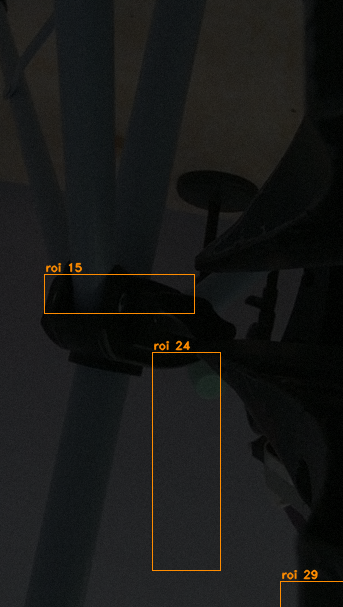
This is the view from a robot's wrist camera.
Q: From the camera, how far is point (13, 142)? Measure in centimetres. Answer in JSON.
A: {"estimate_cm": 65}
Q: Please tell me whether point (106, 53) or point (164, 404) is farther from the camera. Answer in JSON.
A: {"estimate": "point (164, 404)"}
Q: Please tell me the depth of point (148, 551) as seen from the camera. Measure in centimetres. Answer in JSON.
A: {"estimate_cm": 80}
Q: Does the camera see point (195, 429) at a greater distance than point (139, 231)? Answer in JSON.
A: {"estimate": true}
